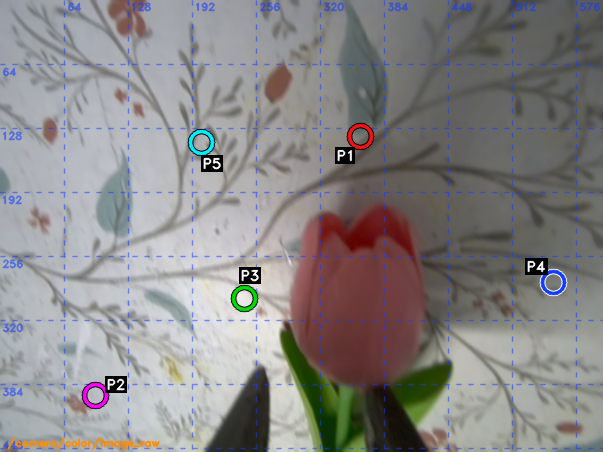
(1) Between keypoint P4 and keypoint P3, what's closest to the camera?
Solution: keypoint P4
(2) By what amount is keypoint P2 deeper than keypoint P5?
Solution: 6.6cm
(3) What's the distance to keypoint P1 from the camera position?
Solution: 8.3cm
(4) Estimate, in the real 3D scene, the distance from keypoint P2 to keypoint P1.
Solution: 17.9cm
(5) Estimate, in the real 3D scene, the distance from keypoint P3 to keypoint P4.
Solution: 10.3cm
